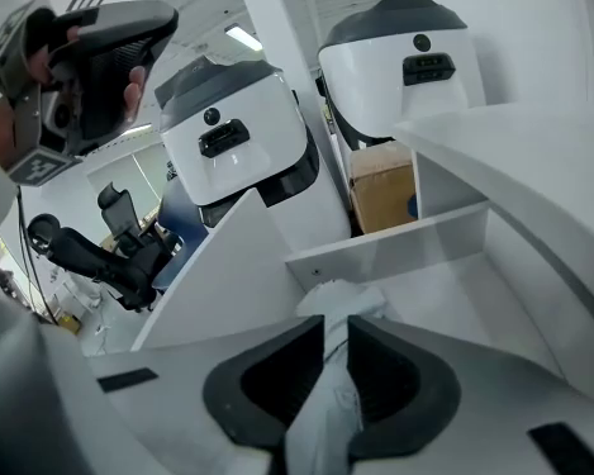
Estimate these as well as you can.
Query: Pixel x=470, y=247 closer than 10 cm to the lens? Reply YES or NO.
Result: NO
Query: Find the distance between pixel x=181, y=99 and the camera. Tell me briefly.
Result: The camera is 49.3 cm from pixel x=181, y=99.
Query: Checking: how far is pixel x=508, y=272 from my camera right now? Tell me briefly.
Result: It's about 15.0 cm away.
